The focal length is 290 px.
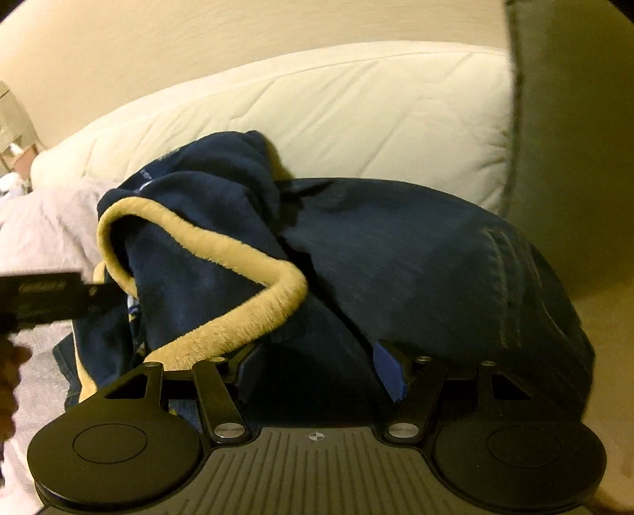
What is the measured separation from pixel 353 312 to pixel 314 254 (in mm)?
47

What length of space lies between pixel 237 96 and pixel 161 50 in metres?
0.309

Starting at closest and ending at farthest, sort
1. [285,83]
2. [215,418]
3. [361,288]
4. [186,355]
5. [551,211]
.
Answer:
[215,418]
[186,355]
[361,288]
[551,211]
[285,83]

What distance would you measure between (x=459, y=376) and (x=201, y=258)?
16.7 cm

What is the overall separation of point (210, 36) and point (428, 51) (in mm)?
368

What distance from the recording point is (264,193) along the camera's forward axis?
9.49 inches

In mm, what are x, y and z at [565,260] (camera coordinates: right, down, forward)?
(274, -21, 246)

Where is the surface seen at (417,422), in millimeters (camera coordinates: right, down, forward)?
(23, 33, 62)

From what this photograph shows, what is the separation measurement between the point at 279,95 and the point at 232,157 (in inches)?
4.12

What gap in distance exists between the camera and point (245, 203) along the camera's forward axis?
8.45 inches

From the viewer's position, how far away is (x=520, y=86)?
6.39 inches

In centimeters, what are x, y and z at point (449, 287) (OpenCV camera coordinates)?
(8.4, 0.5, 17.7)

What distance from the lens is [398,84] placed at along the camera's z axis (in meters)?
0.243

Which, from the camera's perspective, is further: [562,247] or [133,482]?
[562,247]

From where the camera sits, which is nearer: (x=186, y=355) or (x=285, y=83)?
(x=186, y=355)

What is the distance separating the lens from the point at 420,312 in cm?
17.2

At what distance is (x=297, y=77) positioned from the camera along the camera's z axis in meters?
0.279

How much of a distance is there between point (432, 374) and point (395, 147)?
238 millimetres

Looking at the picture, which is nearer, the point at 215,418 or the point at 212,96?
the point at 215,418

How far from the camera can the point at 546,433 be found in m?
0.048

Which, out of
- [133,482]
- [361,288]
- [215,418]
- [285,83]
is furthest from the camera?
[285,83]

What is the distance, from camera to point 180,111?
0.340 metres

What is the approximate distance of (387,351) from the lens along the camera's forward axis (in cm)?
11.6
